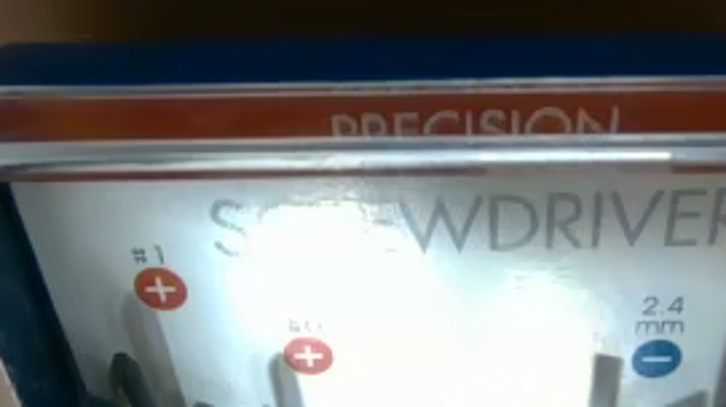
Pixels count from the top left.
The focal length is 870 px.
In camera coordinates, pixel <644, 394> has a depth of 6.0 cm.
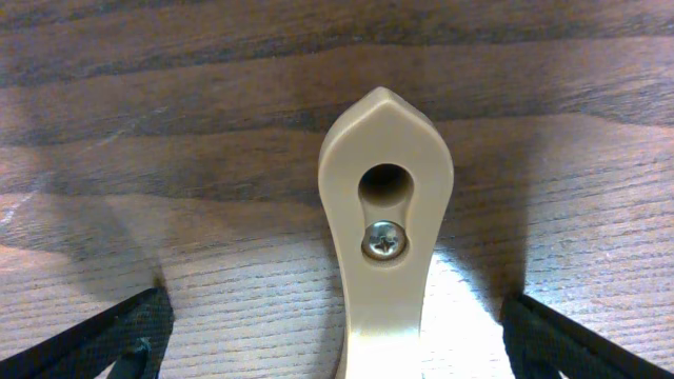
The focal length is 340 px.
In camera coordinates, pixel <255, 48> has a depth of 6.9 cm.
